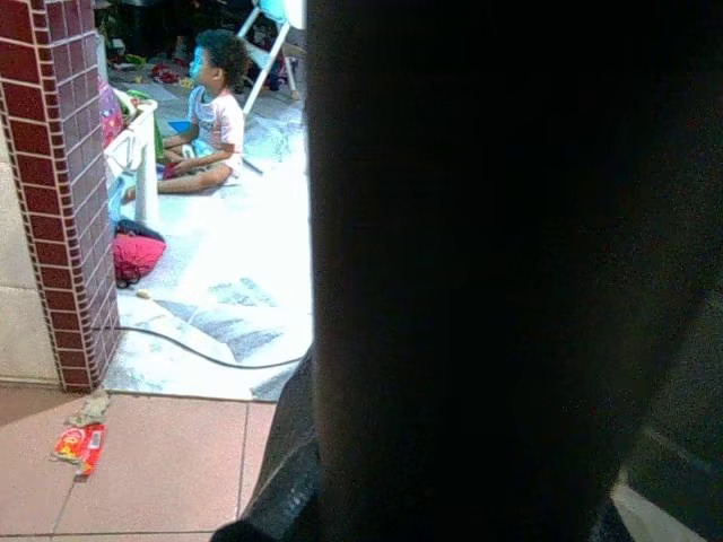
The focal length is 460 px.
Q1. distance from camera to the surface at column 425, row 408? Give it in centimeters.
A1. about 6.8 cm

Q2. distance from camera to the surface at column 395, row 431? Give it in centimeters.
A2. about 7.0 cm

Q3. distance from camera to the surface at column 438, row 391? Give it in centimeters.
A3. about 6.7 cm

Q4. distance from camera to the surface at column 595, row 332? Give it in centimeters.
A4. about 6.3 cm

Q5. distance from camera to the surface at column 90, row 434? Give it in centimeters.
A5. about 83.9 cm

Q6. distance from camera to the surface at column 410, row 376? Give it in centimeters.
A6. about 6.7 cm

